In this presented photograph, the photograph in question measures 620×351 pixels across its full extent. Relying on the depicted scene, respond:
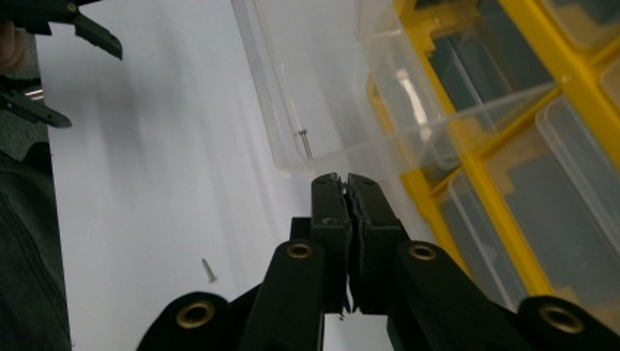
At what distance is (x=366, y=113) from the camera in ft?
1.207

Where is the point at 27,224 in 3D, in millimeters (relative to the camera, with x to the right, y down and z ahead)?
(-306, 53, 342)

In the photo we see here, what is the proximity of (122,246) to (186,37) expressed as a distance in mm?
269

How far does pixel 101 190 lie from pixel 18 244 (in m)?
0.099

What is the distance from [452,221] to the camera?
28.3cm

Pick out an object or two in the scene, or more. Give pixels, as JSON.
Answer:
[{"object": "small screw", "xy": [304, 144]}]

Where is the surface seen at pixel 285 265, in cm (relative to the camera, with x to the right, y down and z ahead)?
(-0.5, 1.8, 6.4)

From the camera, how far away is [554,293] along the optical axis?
185 millimetres

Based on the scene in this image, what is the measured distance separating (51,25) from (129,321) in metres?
0.401

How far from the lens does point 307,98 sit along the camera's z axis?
14.83 inches

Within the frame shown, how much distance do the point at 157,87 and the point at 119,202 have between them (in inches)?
5.77

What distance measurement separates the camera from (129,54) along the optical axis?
15.94 inches

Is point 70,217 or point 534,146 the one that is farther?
point 70,217

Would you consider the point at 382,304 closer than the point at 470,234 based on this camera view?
Yes

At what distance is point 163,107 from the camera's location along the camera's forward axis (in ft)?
1.242

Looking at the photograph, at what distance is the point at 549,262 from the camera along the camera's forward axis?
182mm

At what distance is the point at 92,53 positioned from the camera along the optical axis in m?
0.406

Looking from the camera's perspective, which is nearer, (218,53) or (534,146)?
(534,146)
